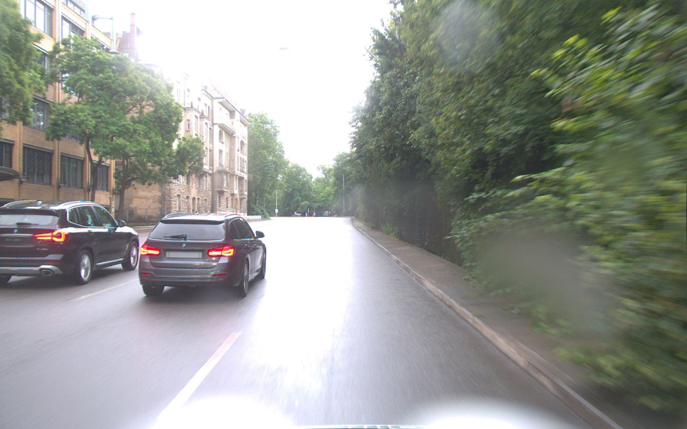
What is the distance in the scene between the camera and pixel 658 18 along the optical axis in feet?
12.9

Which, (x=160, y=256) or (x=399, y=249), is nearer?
(x=160, y=256)

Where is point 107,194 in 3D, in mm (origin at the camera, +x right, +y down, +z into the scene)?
(-25679, -1656, 61367)

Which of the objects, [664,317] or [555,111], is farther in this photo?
[555,111]

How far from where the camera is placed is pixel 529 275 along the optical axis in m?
8.65

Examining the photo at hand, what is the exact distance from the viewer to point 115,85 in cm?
4494

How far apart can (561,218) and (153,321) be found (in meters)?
5.58

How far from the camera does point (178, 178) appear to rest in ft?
197

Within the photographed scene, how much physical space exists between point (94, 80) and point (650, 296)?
47187 millimetres

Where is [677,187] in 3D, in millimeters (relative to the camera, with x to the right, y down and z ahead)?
(1870, -129, 3292)

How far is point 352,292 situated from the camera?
1111 centimetres

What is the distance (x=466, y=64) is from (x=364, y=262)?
8.50m

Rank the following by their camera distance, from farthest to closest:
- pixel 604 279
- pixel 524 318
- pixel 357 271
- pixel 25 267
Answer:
pixel 357 271 > pixel 25 267 > pixel 524 318 > pixel 604 279

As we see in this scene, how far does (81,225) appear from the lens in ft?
39.6

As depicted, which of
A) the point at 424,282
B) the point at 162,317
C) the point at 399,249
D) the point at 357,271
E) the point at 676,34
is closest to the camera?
the point at 676,34

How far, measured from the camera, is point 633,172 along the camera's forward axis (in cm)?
404

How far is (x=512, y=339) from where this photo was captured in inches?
253

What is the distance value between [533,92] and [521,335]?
3807 mm

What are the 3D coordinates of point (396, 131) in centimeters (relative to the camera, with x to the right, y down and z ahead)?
(164, -262, 1986)

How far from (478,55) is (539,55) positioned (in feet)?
2.75

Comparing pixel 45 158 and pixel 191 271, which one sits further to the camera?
pixel 45 158

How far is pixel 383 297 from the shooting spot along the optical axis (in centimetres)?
1045

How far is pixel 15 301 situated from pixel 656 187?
9669 millimetres
